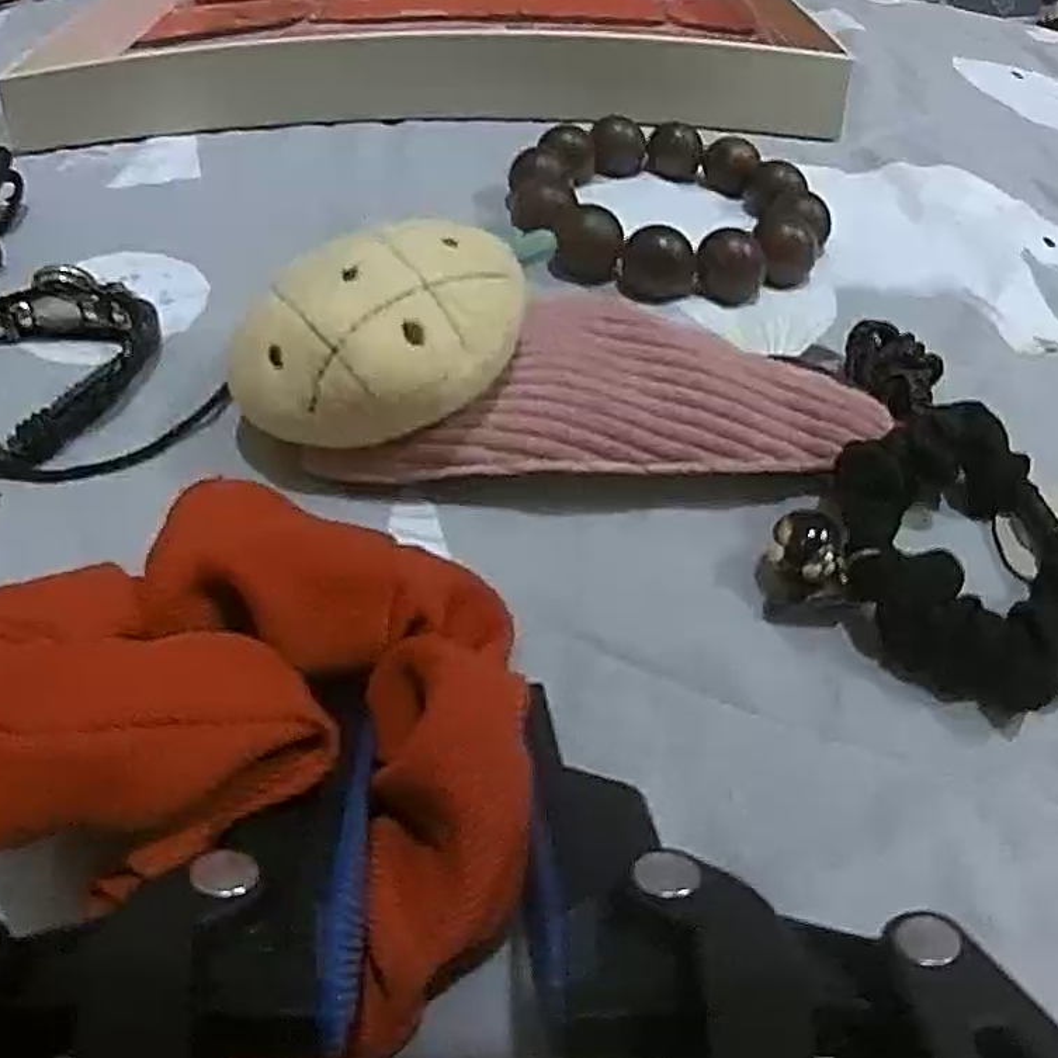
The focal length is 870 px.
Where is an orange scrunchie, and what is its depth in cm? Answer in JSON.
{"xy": [214, 701], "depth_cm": 9.6}
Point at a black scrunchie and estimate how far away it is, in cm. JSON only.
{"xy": [958, 575], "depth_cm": 12.9}
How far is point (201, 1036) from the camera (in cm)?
5.8
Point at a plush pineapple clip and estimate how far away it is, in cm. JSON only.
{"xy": [382, 336], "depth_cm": 14.5}
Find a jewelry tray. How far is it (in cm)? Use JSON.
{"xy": [425, 90], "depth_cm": 28.9}
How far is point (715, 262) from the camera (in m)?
0.208
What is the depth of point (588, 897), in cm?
7.7
